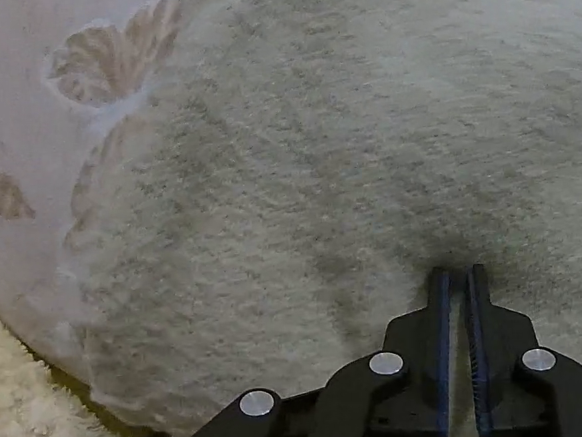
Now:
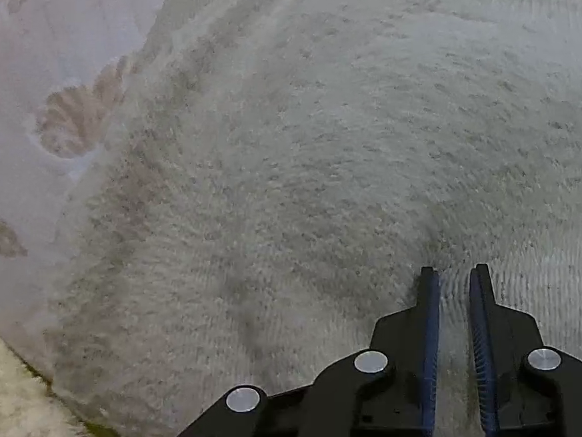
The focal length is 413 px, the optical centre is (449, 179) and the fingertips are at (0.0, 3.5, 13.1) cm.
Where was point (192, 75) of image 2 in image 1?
[252, 19]
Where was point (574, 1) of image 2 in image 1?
out of view
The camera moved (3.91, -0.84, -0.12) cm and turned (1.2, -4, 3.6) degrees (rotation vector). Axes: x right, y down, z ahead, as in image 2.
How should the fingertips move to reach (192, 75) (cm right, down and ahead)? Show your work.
In image 1: (252, 19)
Lens distortion: too large to triangulate
Depth ~ 13.6 cm
Right of the camera ~ -10.1 cm
Down from the camera ~ -4.1 cm
From the fingertips = (right, down, depth) - fingertips = (-10.1, -4.1, 13.6) - (0.0, 3.5, 13.1) = (-10.1, -7.6, 0.5) cm
Would closing now pinch that exact spot? no
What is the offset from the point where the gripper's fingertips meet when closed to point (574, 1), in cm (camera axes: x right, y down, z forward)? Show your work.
In image 1: out of view, so can't triangulate
Depth ~ 22.3 cm
Right of the camera ~ 7.4 cm
Down from the camera ~ -10.6 cm
From the fingertips = (right, down, depth) - fingertips = (7.4, -10.6, 22.3) - (0.0, 3.5, 13.1) = (7.4, -14.1, 9.2) cm
Would closing now pinch that exact spot? no
